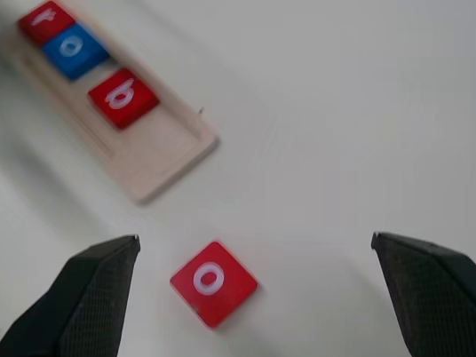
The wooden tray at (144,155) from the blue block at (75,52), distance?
Approximately 85mm
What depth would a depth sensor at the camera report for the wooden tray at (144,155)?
Approximately 200mm
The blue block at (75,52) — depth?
Approximately 218mm
